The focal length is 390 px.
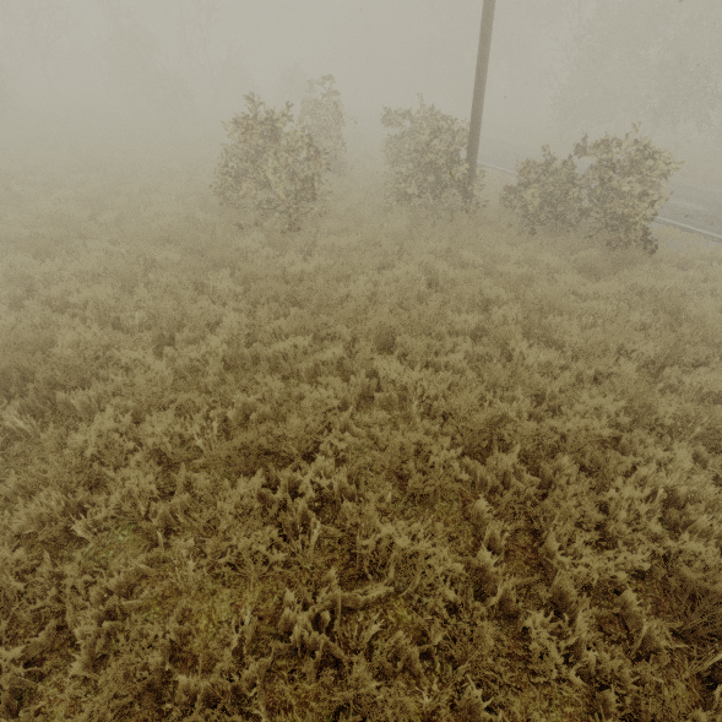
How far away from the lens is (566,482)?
448cm

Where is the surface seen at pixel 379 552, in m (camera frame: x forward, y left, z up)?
(3.61, -0.16, -1.74)

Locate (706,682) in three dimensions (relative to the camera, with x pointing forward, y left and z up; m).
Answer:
(3.25, -2.76, -2.57)

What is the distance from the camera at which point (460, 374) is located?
19.8 feet

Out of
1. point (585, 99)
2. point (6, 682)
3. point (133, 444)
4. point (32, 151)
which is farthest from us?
point (585, 99)

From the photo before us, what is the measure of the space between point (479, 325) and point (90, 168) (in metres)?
14.1

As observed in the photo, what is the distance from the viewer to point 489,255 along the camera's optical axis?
9427 mm

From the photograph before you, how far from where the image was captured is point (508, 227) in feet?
36.3

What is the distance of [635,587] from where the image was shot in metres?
3.79

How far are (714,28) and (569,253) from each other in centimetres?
2071

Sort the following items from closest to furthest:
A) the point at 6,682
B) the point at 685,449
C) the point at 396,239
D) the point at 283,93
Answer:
the point at 6,682, the point at 685,449, the point at 396,239, the point at 283,93

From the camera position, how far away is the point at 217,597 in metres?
3.41

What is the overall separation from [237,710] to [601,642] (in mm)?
2782

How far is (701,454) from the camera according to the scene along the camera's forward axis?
500 cm

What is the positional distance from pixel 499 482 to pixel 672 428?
2825 mm

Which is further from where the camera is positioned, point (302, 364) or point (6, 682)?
point (302, 364)

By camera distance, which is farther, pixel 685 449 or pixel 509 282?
pixel 509 282

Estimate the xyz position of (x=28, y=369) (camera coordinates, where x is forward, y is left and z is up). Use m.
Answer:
(4.89, 4.23, -0.11)

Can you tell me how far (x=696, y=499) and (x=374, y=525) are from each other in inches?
139

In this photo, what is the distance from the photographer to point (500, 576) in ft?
11.4

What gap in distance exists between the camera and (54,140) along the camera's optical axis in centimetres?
1527

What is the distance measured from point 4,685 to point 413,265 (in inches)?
324

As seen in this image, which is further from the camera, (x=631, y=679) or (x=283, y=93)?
(x=283, y=93)
